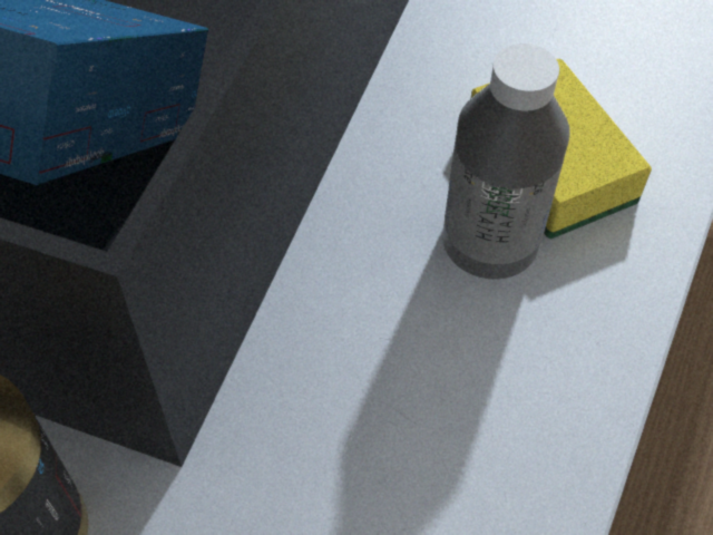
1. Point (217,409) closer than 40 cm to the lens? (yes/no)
No
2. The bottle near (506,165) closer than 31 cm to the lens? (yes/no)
No
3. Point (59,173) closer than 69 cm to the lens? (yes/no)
Yes
